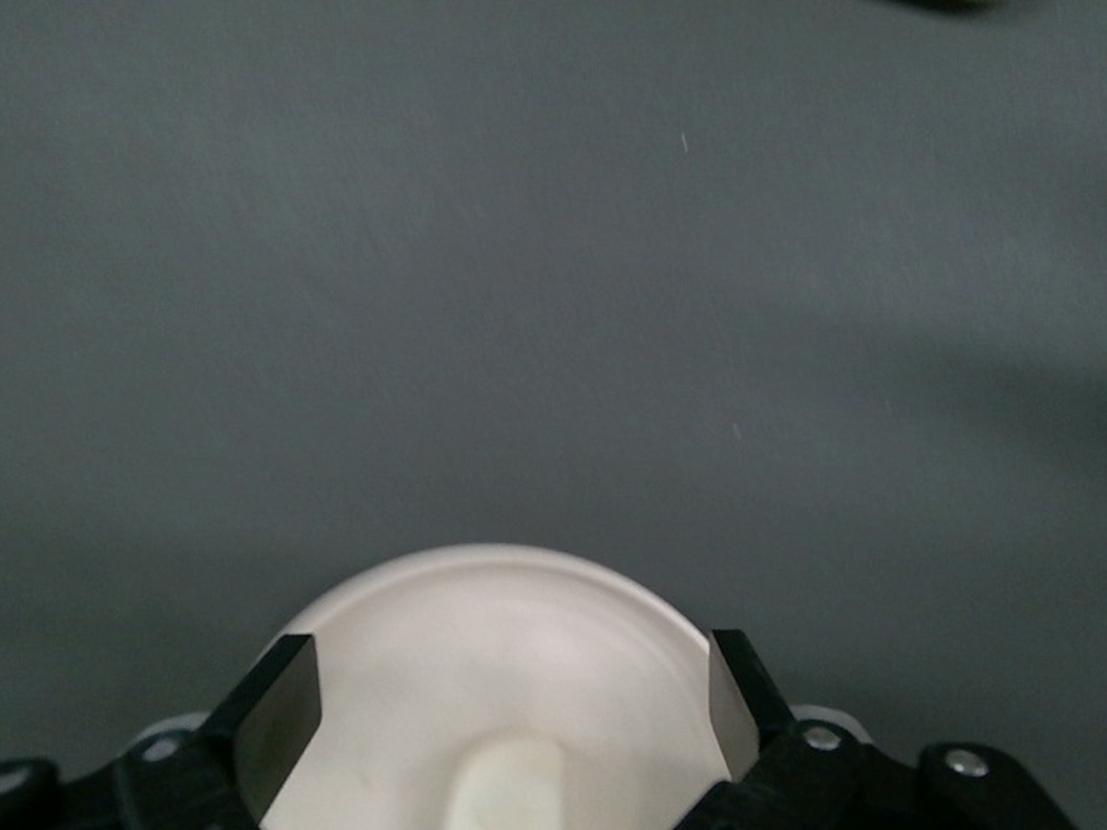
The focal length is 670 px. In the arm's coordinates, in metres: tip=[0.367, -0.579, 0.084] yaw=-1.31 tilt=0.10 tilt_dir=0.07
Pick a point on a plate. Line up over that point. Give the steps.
Plate: pixel (485, 623)
Going straight down, the gripper lands at: (527, 594)
Error right in the picture: about -0.016 m
Error up in the picture: about -0.011 m
Picture right, in the arm's axes = (cos(yaw), sin(yaw)) = (cos(-1.31), sin(-1.31)) = (0.258, -0.966)
Picture up, in the arm's axes = (-sin(yaw), cos(yaw)) = (0.966, 0.258)
Move = error right * picture right + error up * picture up = -0.016 * (0.258, -0.966) + (-0.011) * (0.966, 0.258) = (-0.015, 0.013) m
Goal = tip + move = (0.367, -0.579) + (-0.015, 0.013) = (0.352, -0.566) m
Length of the move = sqrt((-0.015)^2 + 0.013^2) = 0.01985 m
Lined up to begin with (within 0.02 m)? 0.01985 < 0.02, so yes
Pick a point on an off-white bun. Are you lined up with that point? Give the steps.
Off-white bun: pixel (519, 789)
Going straight down, the gripper lands at: (527, 594)
Error right in the picture: about -0.004 m
Error up in the picture: about -0.072 m
Picture right, in the arm's axes = (cos(yaw), sin(yaw)) = (cos(-1.31), sin(-1.31)) = (0.258, -0.966)
Picture up, in the arm's axes = (-sin(yaw), cos(yaw)) = (0.966, 0.258)
Move = error right * picture right + error up * picture up = -0.004 * (0.258, -0.966) + (-0.072) * (0.966, 0.258) = (-0.071, -0.015) m
Goal = tip + move = (0.367, -0.579) + (-0.071, -0.015) = (0.296, -0.594) m
Length of the move = sqrt((-0.071)^2 + (-0.015)^2) = 0.073 m
Lined up (within 0.02 m)? 0.073 >= 0.02, so no
